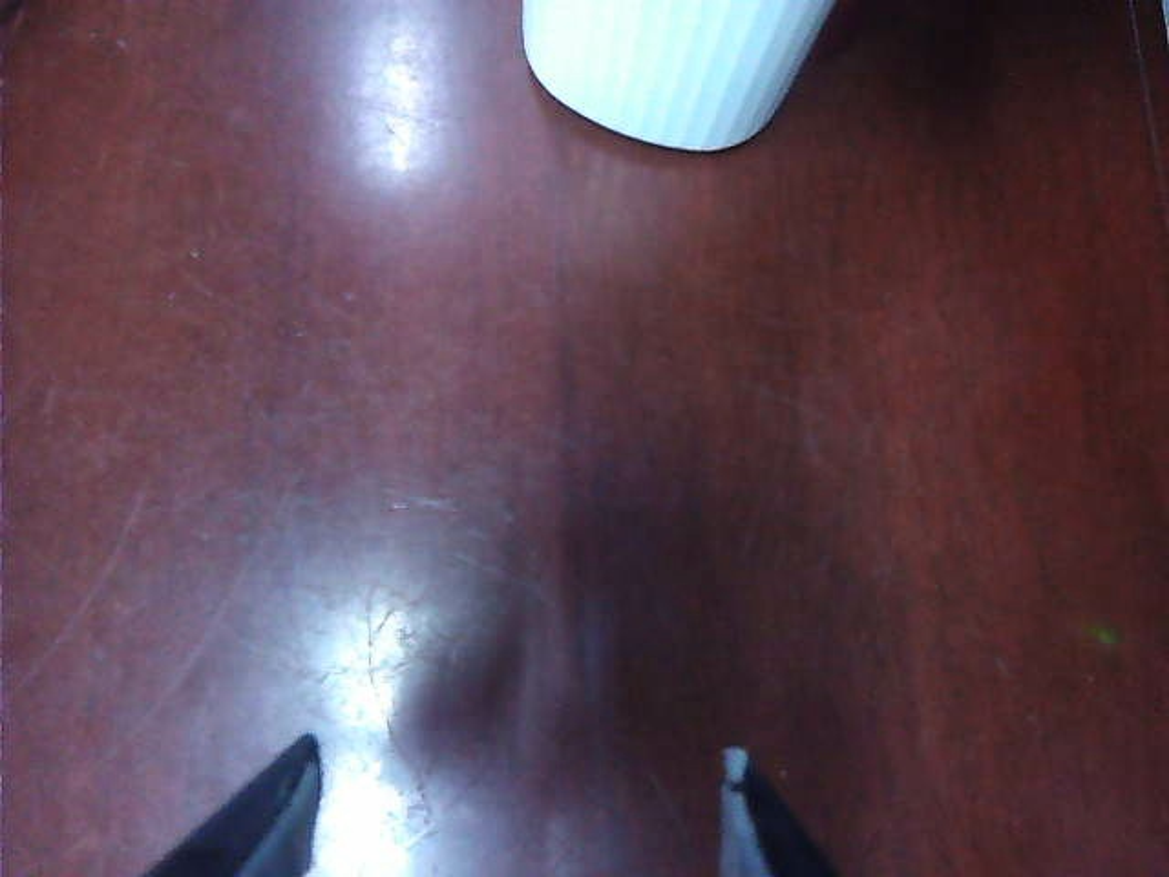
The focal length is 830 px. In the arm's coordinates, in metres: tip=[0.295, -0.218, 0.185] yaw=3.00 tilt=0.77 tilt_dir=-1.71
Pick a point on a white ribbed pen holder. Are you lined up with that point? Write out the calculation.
White ribbed pen holder: pixel (684, 73)
Going straight down, the gripper lands at: (561, 711)
Offset right in the picture ≈ 0.027 m
Offset up in the picture ≈ 0.165 m
Picture right, in the arm's axes = (cos(yaw), sin(yaw)) = (cos(3.00), sin(3.00)) = (-0.990, 0.141)
Picture up, in the arm's axes = (-sin(yaw), cos(yaw)) = (-0.141, -0.990)
Move = offset right * picture right + offset up * picture up = 0.027 * (-0.990, 0.141) + 0.165 * (-0.141, -0.990) = (-0.050, -0.160) m
Goal = tip + move = (0.295, -0.218) + (-0.050, -0.160) = (0.245, -0.378) m
Distance to move = sqrt((-0.050)^2 + (-0.160)^2) = 0.168 m
Lined up (within 0.02 m)? 0.168 >= 0.02, so no
